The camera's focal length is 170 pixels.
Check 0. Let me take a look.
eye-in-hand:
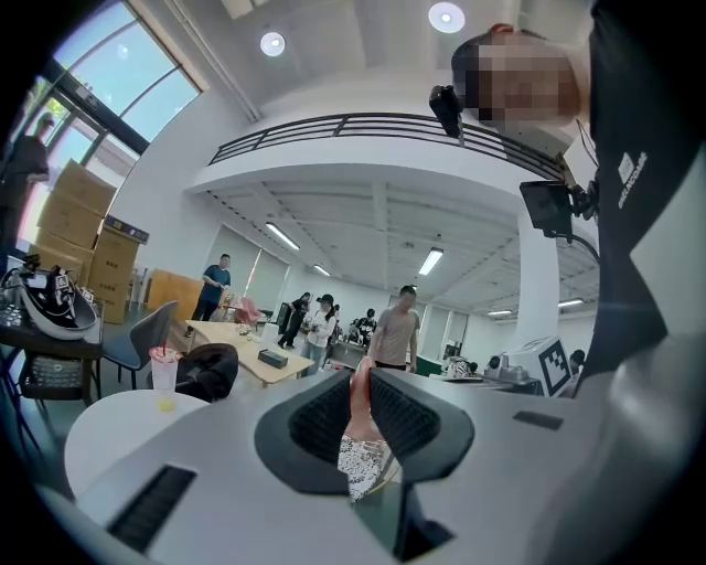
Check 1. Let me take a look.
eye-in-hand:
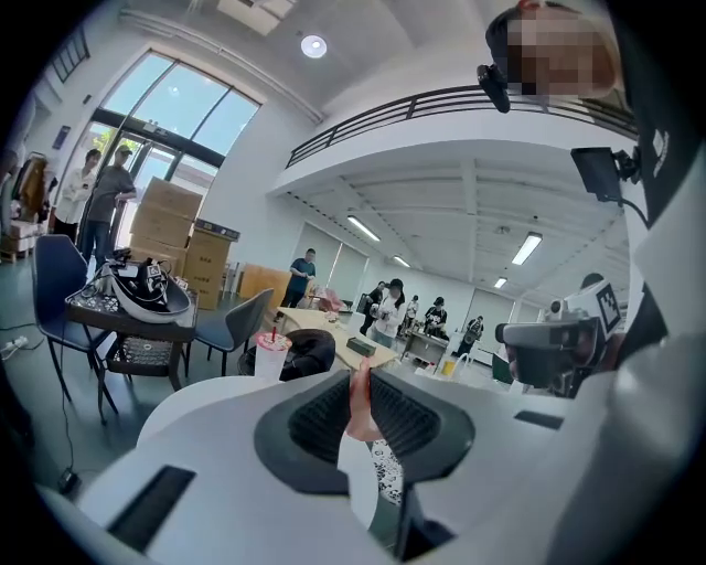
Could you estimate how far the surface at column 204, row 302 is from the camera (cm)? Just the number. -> 191
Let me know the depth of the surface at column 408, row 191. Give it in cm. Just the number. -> 224
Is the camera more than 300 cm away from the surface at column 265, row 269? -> Yes
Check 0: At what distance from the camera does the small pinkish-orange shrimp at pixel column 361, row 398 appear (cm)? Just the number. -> 9
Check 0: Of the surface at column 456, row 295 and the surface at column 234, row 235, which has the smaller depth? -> surface at column 234, row 235
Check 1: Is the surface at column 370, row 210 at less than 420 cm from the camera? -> Yes
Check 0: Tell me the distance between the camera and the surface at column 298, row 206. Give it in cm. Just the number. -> 272
